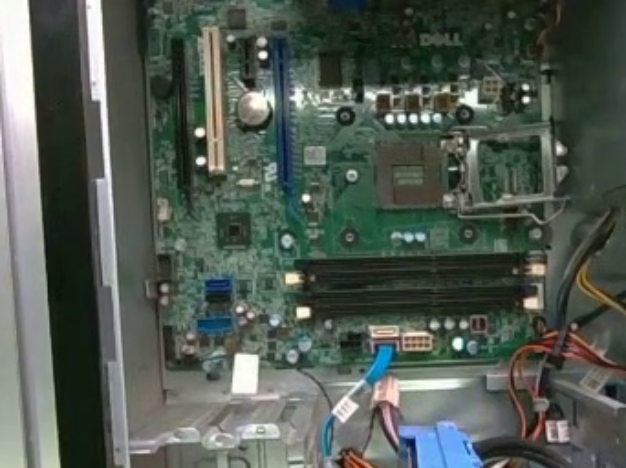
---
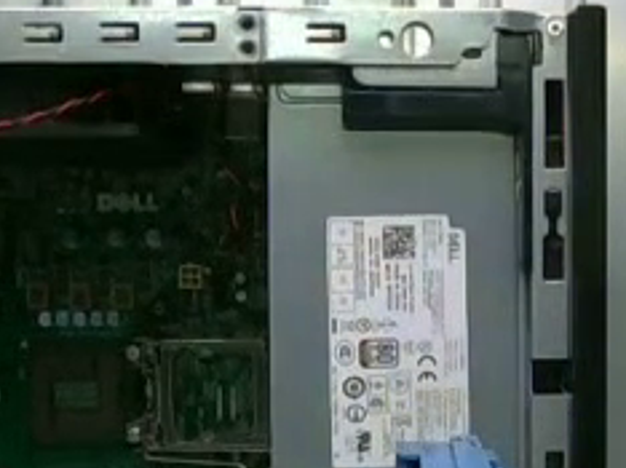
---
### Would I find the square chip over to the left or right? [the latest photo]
Left

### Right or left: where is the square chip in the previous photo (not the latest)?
Right

